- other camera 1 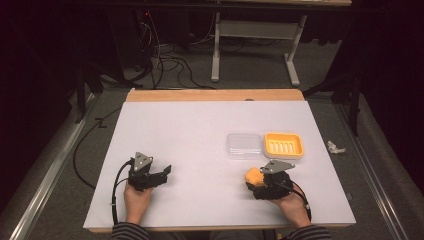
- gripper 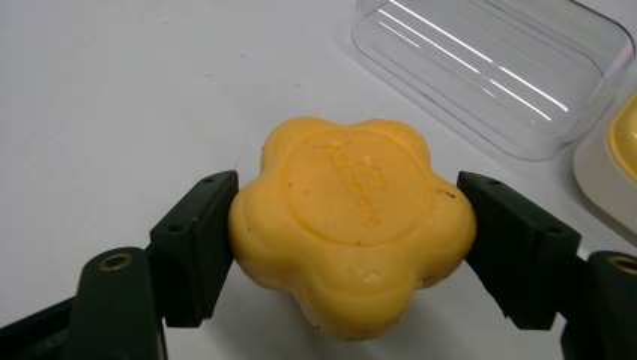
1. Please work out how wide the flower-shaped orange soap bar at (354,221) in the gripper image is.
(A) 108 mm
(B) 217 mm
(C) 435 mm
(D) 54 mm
(D)
